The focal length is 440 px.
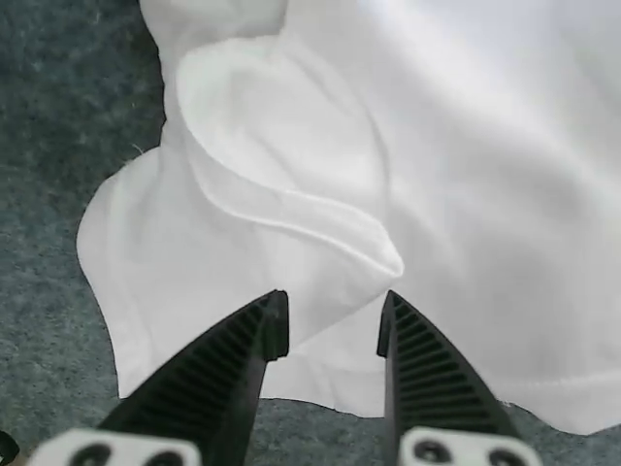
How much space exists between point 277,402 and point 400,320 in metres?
0.12

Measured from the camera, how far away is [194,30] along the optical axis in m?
0.14

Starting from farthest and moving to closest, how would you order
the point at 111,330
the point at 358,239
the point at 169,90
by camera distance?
the point at 111,330
the point at 358,239
the point at 169,90

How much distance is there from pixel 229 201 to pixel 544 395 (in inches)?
6.94

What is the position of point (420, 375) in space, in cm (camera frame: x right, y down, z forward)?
(2.2, 3.1, 9.5)

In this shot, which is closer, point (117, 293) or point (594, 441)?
point (117, 293)

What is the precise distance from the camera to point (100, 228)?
171mm

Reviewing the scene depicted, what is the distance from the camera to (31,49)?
144mm

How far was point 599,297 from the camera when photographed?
0.19 m

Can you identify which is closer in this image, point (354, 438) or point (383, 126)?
point (383, 126)

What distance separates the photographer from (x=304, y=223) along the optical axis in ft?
0.55

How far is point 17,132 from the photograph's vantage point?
0.16 metres

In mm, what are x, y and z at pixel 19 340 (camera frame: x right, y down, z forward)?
(-137, 49, 200)

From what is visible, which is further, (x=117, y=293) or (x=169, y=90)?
(x=117, y=293)

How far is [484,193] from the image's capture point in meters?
0.17

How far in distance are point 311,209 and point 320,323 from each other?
0.178 feet

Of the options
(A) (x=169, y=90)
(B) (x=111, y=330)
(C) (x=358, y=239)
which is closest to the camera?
(A) (x=169, y=90)

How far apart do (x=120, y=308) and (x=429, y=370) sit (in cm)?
14.3

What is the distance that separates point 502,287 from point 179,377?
0.14 m

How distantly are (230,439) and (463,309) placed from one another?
0.13m

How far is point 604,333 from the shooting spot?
197 millimetres

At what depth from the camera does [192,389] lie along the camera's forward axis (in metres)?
0.09

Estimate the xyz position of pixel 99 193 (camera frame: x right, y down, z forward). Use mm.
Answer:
(-83, -15, 166)
